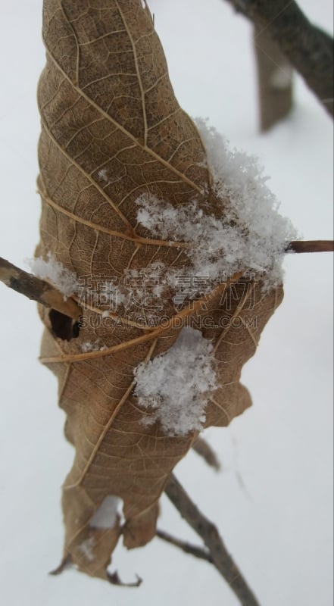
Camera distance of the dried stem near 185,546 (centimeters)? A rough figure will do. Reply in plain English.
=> Close to 15 cm.
